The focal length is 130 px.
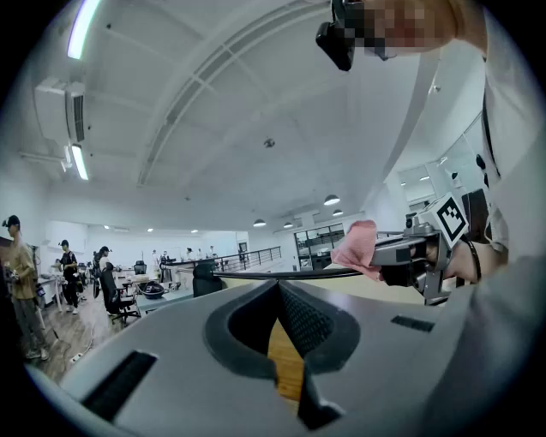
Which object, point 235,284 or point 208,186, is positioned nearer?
point 235,284

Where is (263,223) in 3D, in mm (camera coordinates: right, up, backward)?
(-403, -202, -5488)

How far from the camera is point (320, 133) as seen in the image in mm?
2583

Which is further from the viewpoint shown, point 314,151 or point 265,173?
point 265,173

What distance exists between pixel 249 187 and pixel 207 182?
1.430m

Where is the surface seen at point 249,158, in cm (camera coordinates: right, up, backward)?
(-63.4, 158.3, -316.1)

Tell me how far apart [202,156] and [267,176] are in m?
1.927

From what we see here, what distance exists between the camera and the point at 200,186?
3908 mm

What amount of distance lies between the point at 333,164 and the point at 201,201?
4575 mm

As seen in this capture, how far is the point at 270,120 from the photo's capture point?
224.4 centimetres

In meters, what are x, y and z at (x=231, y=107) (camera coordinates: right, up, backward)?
(-0.765, 2.024, -1.860)

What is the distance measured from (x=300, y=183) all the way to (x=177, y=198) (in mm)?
4180

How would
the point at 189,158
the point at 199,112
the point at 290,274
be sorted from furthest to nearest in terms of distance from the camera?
the point at 189,158 → the point at 199,112 → the point at 290,274

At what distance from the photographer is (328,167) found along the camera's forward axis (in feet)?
12.072

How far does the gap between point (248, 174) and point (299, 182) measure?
1759mm

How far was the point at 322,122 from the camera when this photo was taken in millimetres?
2311

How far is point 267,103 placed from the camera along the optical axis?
1893 millimetres

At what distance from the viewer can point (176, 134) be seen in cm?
198.0

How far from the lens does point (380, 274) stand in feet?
0.512

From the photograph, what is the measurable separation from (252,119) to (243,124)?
0.225 meters

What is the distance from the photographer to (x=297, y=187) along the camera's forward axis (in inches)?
179.59

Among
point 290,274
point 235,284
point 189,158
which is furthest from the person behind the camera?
point 189,158

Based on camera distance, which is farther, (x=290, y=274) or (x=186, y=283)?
(x=186, y=283)
